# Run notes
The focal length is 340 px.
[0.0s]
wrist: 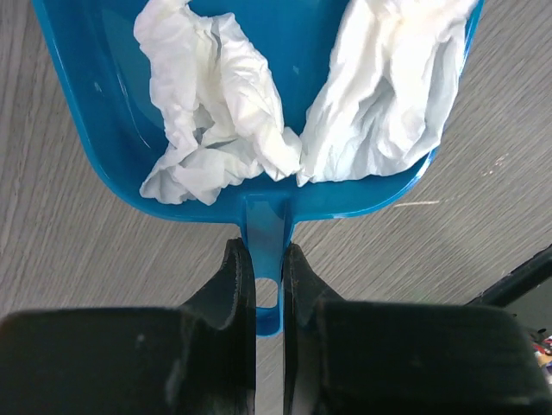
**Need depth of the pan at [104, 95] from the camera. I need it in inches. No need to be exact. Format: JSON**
{"value_in": 4}

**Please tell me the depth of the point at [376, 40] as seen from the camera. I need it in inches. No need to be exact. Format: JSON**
{"value_in": 4}

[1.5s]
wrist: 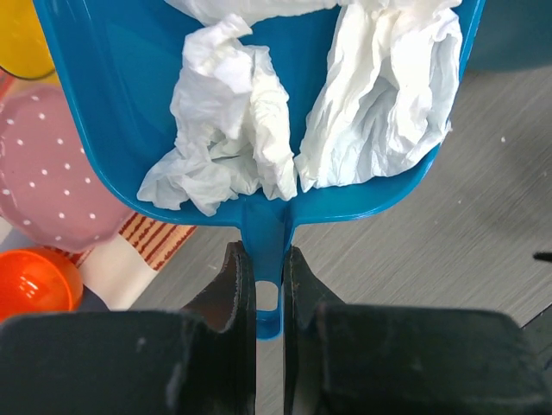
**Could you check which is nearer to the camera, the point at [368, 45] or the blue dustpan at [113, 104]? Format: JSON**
{"value": "point at [368, 45]"}

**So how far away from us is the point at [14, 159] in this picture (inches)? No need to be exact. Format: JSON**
{"value_in": 16}

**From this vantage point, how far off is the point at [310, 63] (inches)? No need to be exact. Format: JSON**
{"value_in": 5}

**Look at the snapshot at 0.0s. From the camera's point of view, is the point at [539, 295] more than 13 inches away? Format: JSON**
{"value": false}

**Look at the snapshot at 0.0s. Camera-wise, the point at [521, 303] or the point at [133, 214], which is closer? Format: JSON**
{"value": "point at [133, 214]"}

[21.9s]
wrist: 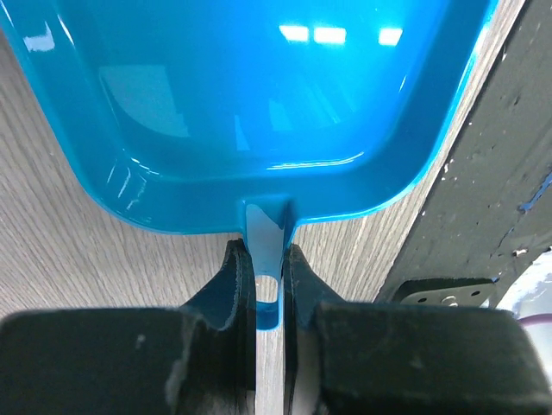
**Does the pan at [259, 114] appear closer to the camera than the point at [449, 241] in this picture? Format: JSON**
{"value": true}

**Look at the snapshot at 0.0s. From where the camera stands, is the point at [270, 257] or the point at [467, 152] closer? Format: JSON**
{"value": "point at [270, 257]"}

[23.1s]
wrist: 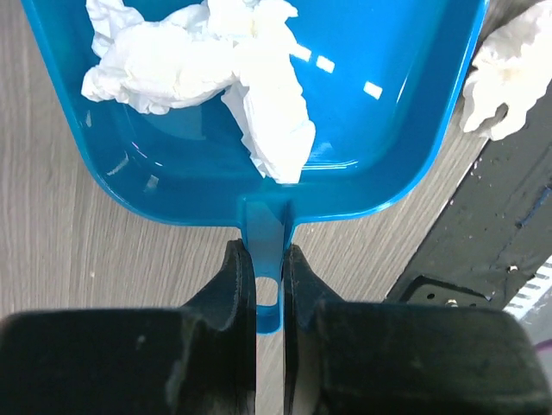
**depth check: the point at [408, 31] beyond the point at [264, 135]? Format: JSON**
{"value": true}

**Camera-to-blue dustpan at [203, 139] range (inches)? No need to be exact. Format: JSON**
{"value_in": 5}

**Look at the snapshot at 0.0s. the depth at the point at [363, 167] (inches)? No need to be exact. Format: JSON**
{"value_in": 5}

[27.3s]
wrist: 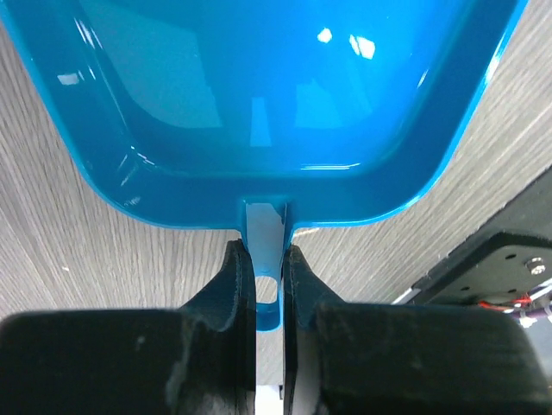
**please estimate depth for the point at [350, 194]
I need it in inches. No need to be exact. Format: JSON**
{"value_in": 5}

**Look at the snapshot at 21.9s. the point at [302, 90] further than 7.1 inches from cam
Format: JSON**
{"value": false}

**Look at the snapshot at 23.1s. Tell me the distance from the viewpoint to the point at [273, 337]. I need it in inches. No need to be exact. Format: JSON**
{"value_in": 11}

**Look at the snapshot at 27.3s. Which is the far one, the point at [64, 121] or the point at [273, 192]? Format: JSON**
{"value": "point at [273, 192]"}

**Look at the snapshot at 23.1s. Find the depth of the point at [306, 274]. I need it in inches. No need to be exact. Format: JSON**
{"value_in": 4}

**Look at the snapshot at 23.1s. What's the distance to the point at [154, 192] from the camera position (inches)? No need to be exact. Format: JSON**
{"value_in": 5}

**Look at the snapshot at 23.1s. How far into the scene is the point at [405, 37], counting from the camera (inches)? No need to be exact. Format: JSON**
{"value_in": 4}

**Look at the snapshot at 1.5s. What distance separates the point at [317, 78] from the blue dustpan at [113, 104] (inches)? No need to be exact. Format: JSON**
{"value_in": 3}

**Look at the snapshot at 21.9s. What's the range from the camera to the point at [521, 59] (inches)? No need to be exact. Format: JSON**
{"value_in": 5}

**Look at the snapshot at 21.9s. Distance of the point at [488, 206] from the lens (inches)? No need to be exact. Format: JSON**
{"value_in": 7}

